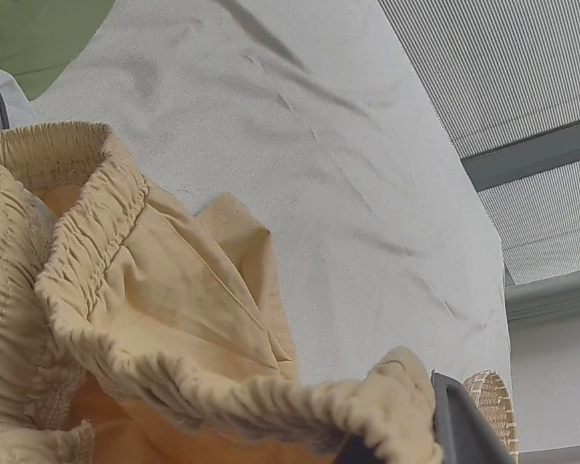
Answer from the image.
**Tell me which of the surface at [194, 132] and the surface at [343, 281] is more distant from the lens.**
surface at [343, 281]

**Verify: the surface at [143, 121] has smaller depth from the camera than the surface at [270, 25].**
Yes.

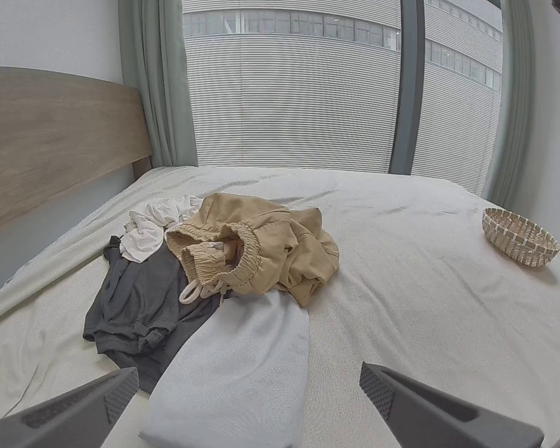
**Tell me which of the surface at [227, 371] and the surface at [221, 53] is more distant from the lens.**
surface at [221, 53]

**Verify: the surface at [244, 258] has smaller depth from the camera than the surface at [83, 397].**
No.

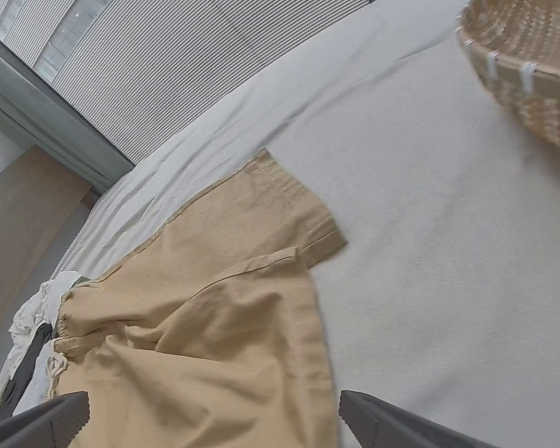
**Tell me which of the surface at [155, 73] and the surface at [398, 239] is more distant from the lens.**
surface at [155, 73]

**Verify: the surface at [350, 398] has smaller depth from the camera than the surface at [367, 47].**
Yes.

